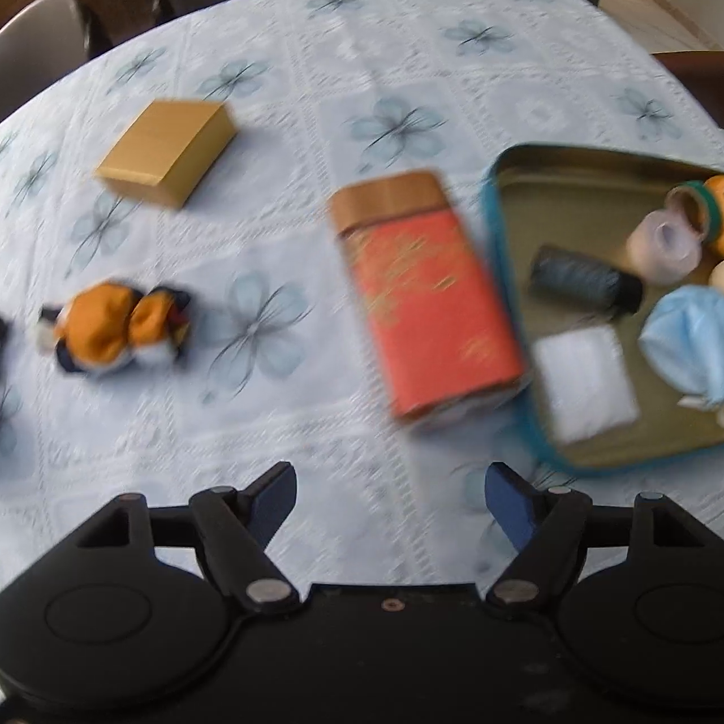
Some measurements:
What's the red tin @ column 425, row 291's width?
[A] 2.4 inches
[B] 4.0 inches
A

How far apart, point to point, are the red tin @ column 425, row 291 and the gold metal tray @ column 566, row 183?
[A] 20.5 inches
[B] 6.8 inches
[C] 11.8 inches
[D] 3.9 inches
B

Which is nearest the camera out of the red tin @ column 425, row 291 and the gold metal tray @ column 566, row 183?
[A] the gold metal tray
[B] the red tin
B

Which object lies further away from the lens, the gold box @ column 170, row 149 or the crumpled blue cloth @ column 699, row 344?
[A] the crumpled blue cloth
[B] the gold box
B

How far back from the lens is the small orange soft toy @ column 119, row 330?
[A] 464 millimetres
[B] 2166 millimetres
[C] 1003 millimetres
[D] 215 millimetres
D

